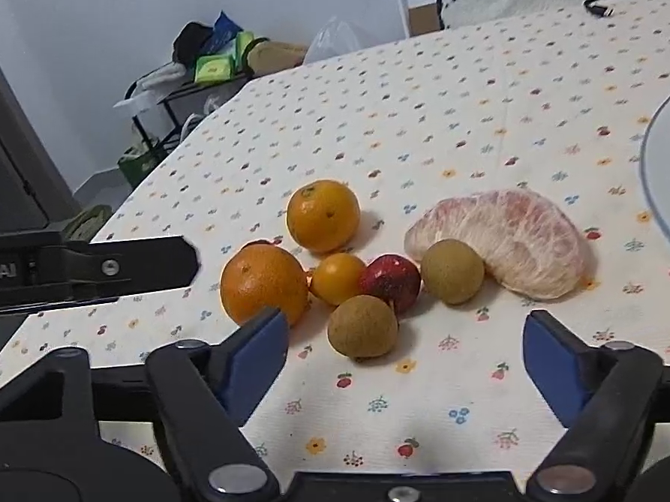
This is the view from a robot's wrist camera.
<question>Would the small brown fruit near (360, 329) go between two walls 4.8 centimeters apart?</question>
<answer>yes</answer>
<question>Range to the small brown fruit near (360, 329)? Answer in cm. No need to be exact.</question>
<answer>21</answer>
